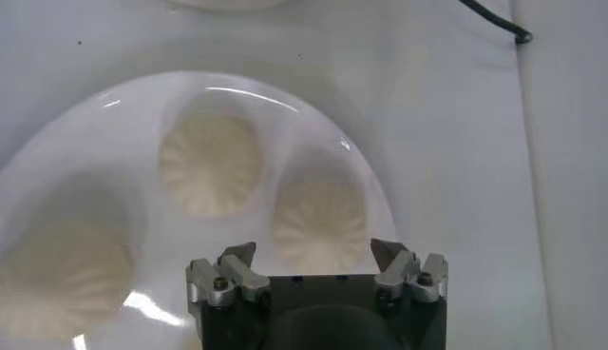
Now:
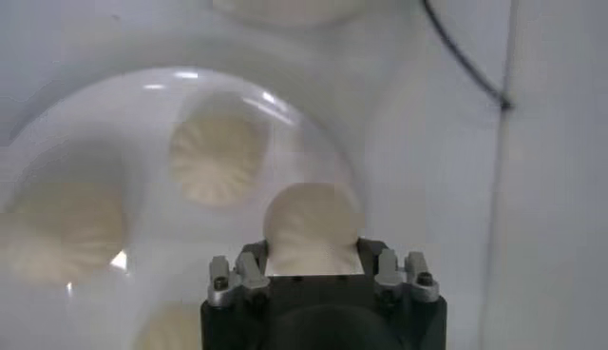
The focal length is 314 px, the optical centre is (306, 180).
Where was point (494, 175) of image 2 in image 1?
[524, 120]
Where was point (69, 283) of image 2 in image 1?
[80, 335]
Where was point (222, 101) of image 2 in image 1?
[205, 101]
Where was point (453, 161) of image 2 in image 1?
[474, 113]
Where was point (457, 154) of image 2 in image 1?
[477, 105]
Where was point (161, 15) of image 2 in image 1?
[122, 26]
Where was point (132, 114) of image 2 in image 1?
[111, 136]
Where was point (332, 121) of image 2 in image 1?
[330, 98]
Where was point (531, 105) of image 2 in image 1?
[549, 33]
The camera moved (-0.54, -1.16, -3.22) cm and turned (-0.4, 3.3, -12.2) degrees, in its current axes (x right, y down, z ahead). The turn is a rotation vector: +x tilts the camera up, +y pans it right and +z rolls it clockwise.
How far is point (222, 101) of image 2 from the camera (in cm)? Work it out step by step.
In image 1: (205, 101)
Lens distortion: small
Corrected for the turn = (205, 101) rotated by (0.4, -3.3, 12.2) degrees = (204, 75)
Shift in y = 75 - 101 = -26 px
Pixels from centre = 75 - 180 = -105 px
Depth = (focal length * move down - pixels from centre * move ahead) / shift = (314 * (-1.16) - (-105) * (-3.22)) / (-26) = (-364.24 - 338.1) / (-26) = -702.34 / (-26) = 27.0 cm
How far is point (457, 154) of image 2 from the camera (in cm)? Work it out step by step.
In image 1: (477, 105)
Lens distortion: small
Corrected for the turn = (477, 105) rotated by (0.4, -3.3, 12.2) degrees = (466, 140)
Shift in y = 140 - 154 = -14 px
Pixels from centre = 140 - 180 = -40 px
Depth = (focal length * move down - pixels from centre * move ahead) / shift = (314 * (-1.16) - (-40) * (-3.22)) / (-14) = (-364.24 - 128.8) / (-14) = -493.04 / (-14) = 35.2 cm
